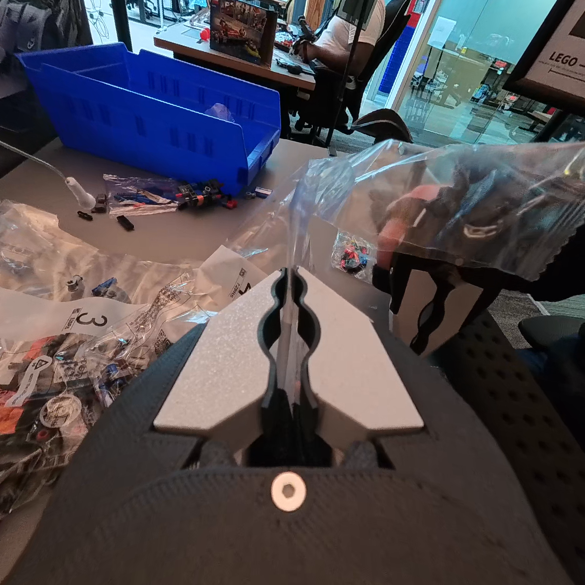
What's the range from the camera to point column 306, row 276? 12.2 cm, roughly.
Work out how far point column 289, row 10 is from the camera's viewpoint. About 459.0 cm from the camera.
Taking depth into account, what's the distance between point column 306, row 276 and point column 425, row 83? Roughly 499.3 cm in a straight line.
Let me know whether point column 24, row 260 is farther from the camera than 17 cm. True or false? True.
